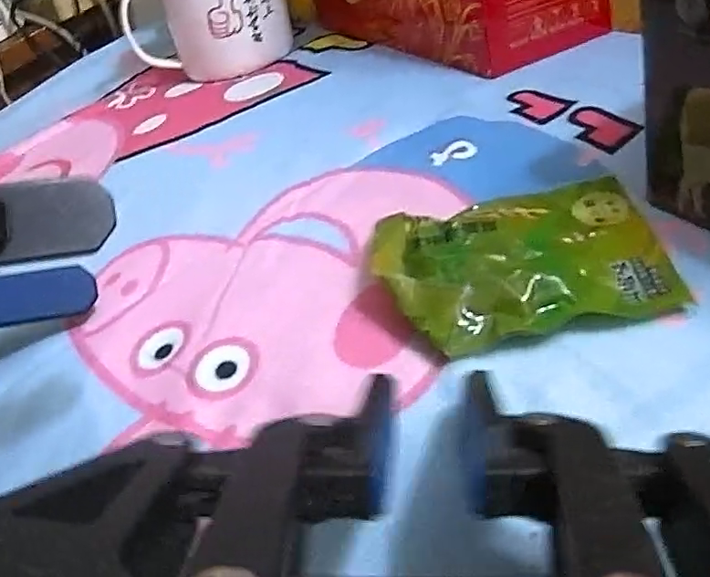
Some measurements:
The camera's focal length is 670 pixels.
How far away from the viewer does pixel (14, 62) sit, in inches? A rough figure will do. 26 in
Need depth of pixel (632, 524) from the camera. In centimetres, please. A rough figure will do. 7 cm
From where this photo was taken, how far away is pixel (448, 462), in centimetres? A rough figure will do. 15 cm
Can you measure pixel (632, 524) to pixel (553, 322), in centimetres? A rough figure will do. 11 cm
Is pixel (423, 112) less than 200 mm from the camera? no
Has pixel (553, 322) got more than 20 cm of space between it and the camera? no
